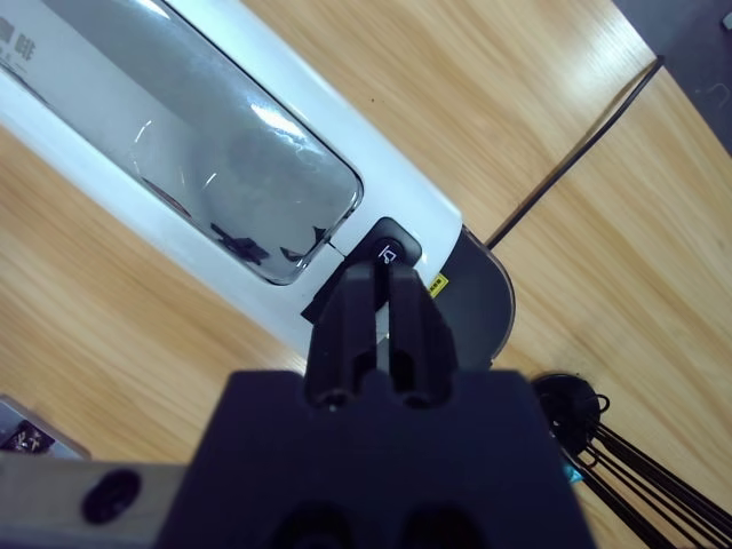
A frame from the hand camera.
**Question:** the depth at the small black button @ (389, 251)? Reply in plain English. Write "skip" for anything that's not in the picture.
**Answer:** The distance from the camera to the small black button @ (389, 251) is 4.8 inches.

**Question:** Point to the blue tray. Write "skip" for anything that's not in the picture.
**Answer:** skip

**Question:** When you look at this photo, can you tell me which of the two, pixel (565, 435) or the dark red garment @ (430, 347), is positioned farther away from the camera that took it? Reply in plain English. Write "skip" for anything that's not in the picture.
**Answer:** skip

